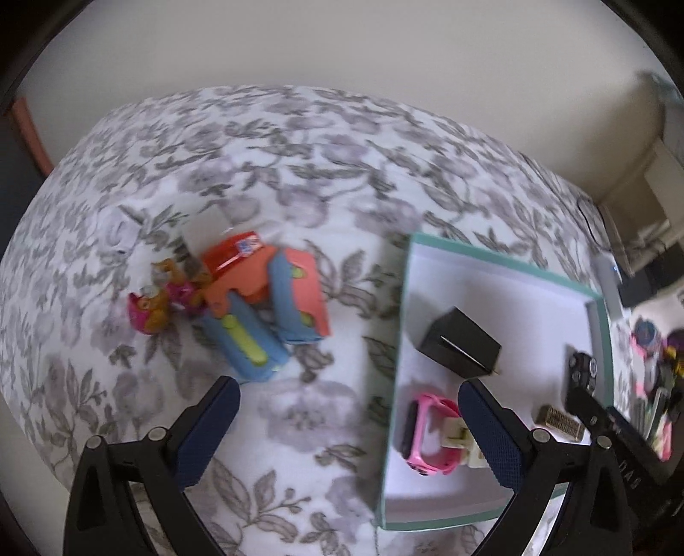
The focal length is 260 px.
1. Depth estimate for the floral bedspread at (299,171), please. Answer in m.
0.255 m or so.
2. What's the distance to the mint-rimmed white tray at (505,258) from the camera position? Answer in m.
Roughly 0.212 m from the viewpoint.
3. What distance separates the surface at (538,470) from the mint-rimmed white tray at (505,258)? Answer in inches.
The distance is about 8.3 in.
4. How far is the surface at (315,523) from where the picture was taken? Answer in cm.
Roughly 14.1 cm from the viewpoint.
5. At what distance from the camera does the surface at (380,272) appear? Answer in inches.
Around 8.8 in.
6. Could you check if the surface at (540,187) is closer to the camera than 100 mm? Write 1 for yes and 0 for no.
0
